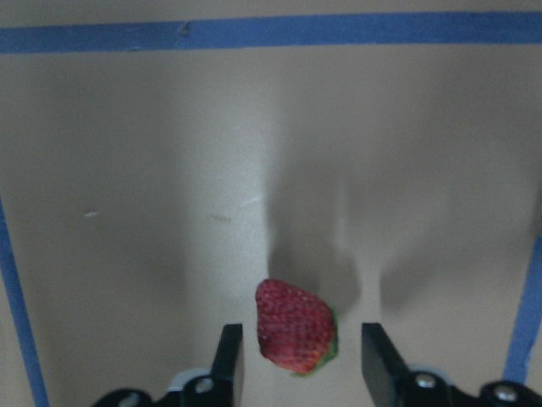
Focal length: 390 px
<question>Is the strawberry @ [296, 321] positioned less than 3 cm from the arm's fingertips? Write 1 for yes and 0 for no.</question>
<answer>1</answer>
